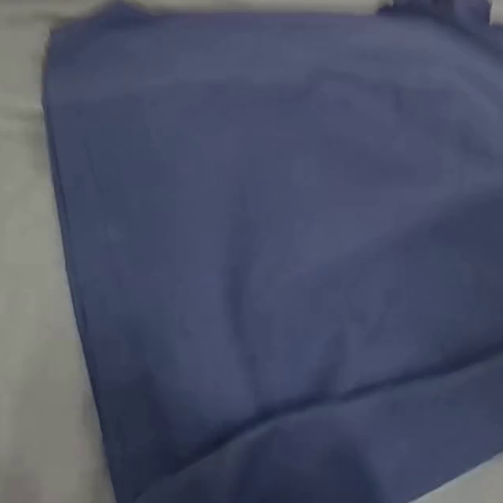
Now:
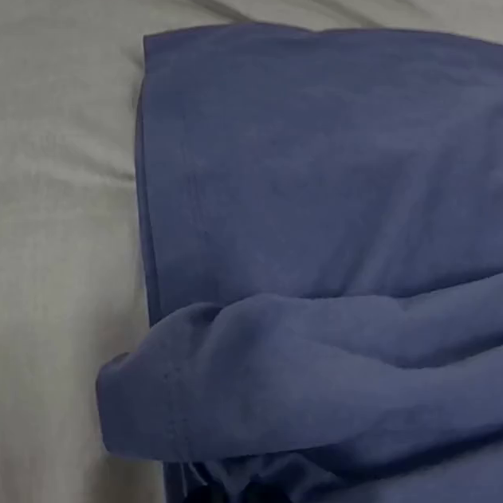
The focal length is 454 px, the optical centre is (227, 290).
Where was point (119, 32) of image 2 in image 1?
[27, 50]
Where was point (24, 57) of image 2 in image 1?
out of view
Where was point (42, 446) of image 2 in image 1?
[17, 233]
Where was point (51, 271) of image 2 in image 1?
[11, 165]
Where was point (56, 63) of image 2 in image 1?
out of view
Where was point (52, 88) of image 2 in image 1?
out of view
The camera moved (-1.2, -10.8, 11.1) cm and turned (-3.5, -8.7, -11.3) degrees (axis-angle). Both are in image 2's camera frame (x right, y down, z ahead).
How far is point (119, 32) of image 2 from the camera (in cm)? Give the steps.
Match in image 1: (27, 50)
Lens distortion: too large to triangulate
Depth by eye ~ 25.9 cm
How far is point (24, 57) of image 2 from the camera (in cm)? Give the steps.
Match in image 1: out of view, so can't triangulate
Depth by eye ~ 24.3 cm
